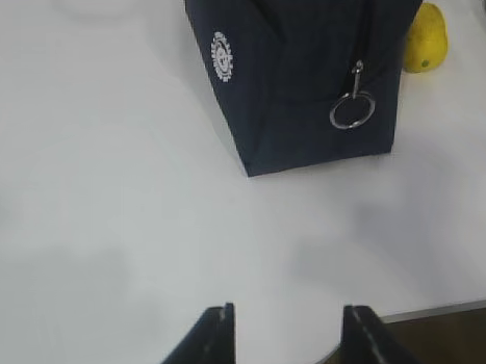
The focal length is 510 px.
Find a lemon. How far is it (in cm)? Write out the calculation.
Position in the image: (426, 41)
Edge pixels: (423, 71), (432, 5)
Size in pixels = √((432 − 423)² + (71 − 5)²) = 67 px
Physical size ≈ 5.5 cm
Depth = focal length × physical size ÷ size in pixels = 510 × 5.5 ÷ 67 = 41.9 cm
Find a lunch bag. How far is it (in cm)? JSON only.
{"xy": [300, 70], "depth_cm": 29.9}
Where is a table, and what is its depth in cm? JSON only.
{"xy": [102, 236], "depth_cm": 35.8}
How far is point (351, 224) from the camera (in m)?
0.39
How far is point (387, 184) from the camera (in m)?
0.41
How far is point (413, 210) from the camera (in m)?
0.40
